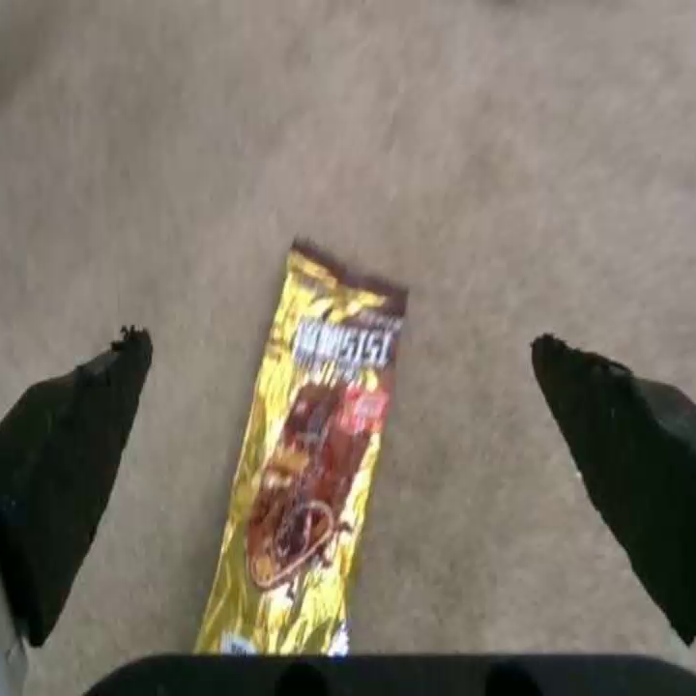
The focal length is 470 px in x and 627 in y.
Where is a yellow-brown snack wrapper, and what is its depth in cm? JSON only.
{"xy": [316, 464], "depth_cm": 24.5}
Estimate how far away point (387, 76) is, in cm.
34.9
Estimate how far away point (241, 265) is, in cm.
28.8
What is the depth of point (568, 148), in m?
0.345
